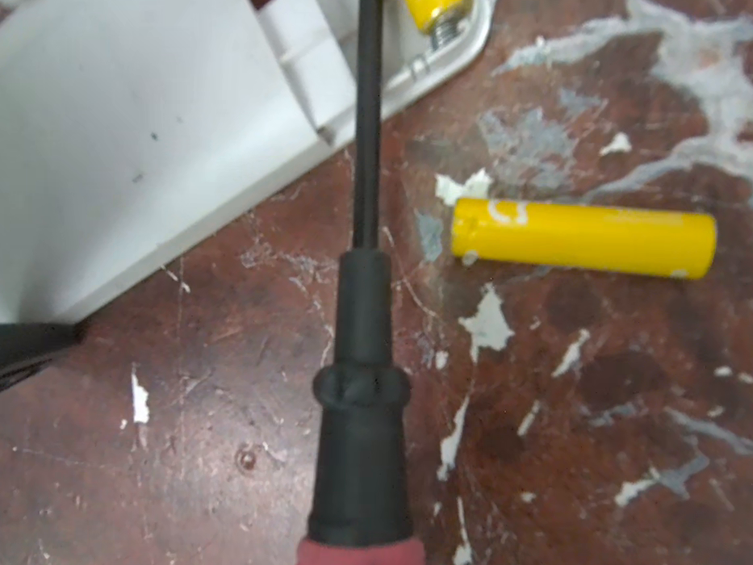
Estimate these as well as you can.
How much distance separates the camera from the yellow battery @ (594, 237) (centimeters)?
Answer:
9.4
